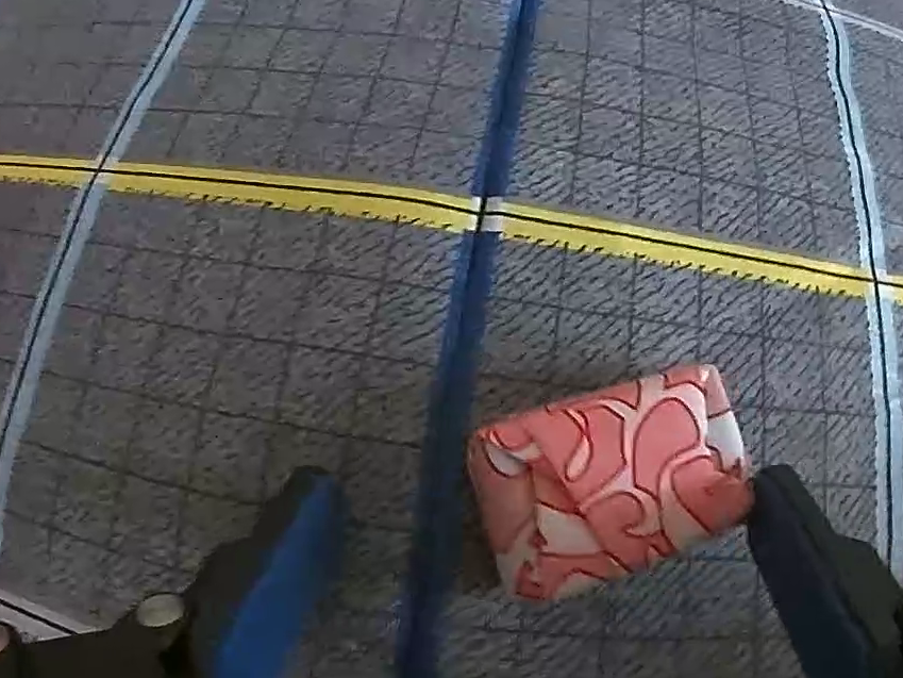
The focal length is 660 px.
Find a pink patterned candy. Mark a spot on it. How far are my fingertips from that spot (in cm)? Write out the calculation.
Where the fingertips would meet: at (544, 474), depth: about 13.1 cm
Pink patterned candy: at (598, 484), depth: about 10.3 cm
Ahead = object depth - fingertip depth = 10.3 - 13.1 = -2.8 cm
Right of the fingertips: about 0.9 cm
Down from the fingertips: about -0.5 cm
Total distance = sqrt(ahead^2 + right^2 + down^2) = sqrt((-2.8)^2 + 0.9^2 + (-0.5)^2) = 3.0 cm
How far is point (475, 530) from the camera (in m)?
0.122
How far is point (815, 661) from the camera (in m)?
0.074
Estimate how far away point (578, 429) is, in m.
0.107
